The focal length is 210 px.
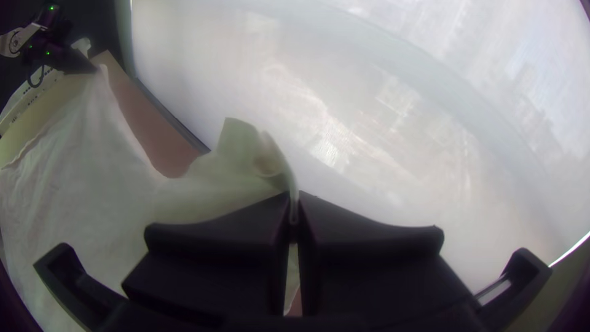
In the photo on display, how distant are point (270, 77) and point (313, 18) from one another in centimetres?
16.8

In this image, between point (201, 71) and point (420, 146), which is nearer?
point (420, 146)

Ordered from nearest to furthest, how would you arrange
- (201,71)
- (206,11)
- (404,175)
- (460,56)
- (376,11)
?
(460,56) < (376,11) < (404,175) < (206,11) < (201,71)

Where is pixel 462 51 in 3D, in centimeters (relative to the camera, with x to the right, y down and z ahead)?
(25.8, -13.8, 22.8)

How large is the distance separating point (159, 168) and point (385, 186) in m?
0.417

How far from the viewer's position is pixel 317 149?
1.549 feet

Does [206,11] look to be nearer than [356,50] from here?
No

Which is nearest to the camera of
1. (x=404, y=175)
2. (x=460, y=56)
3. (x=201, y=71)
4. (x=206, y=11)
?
(x=460, y=56)

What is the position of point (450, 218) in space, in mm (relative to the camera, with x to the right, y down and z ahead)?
(325, 163, 334)

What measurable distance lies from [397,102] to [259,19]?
32.0cm

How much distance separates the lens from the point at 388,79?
31.4 centimetres

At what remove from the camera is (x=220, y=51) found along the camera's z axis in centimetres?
49.7

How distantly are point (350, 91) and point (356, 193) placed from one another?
237 mm

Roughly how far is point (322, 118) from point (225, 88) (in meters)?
0.298

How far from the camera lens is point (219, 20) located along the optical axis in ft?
1.458

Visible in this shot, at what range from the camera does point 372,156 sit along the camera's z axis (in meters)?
0.395

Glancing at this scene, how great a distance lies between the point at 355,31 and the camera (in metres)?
0.311

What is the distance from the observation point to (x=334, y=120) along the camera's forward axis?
16.21 inches

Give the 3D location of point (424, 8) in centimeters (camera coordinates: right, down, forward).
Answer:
(20.1, -20.7, 23.6)

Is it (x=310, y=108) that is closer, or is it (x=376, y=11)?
(x=376, y=11)

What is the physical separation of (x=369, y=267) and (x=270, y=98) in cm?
46.7

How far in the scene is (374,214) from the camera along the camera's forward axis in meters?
0.457

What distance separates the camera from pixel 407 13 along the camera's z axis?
0.255m
